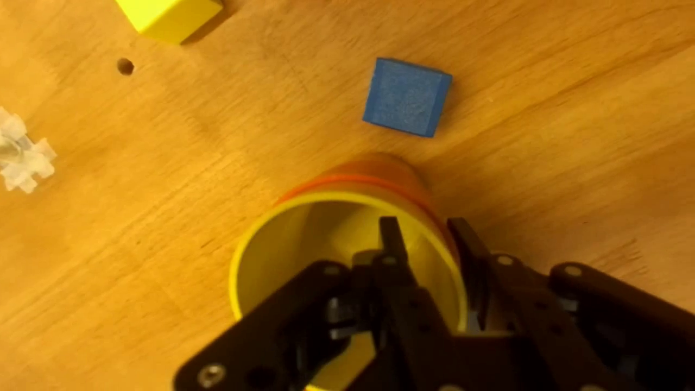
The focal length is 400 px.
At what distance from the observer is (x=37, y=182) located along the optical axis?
0.837 ft

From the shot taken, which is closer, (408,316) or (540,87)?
(408,316)

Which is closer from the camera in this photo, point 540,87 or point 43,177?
point 540,87

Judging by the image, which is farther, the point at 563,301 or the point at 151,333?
the point at 151,333

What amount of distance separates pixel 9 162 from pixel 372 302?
0.861 ft

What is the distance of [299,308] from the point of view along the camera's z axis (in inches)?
4.03

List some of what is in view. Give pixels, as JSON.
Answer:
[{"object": "orange cup", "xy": [383, 165]}, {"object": "yellow cup", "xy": [320, 239]}]

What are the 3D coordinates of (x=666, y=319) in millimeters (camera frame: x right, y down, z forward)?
(78, 30, 99)

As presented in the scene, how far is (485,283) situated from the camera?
0.124 m

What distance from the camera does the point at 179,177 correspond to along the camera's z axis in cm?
23.9

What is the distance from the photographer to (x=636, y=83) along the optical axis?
187 millimetres

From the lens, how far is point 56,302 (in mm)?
287

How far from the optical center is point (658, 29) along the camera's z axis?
0.179 meters

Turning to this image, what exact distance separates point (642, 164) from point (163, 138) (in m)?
0.257

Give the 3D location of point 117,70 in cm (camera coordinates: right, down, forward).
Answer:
(-13.0, -7.1, 22.3)

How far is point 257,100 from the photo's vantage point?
0.216 meters

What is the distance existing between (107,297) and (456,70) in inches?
10.66

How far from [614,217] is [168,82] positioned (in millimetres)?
250
